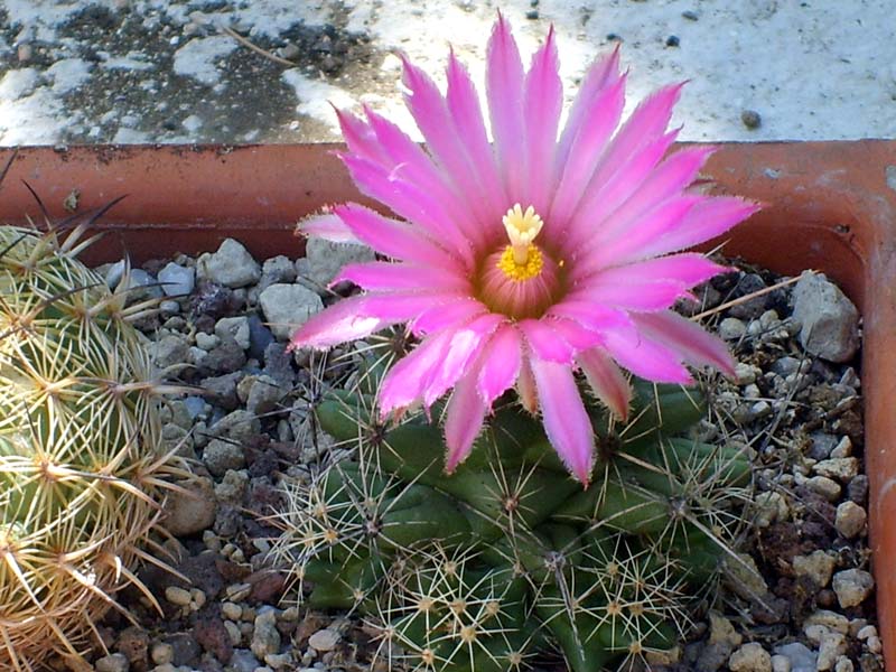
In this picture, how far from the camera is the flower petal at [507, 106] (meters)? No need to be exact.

0.30m.

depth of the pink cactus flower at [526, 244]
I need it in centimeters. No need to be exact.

28cm.

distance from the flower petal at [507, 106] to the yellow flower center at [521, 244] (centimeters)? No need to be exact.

3cm.

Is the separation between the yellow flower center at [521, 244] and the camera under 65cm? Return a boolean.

True

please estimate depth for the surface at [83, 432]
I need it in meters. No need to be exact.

0.31m.

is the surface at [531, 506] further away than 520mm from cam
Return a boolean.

False

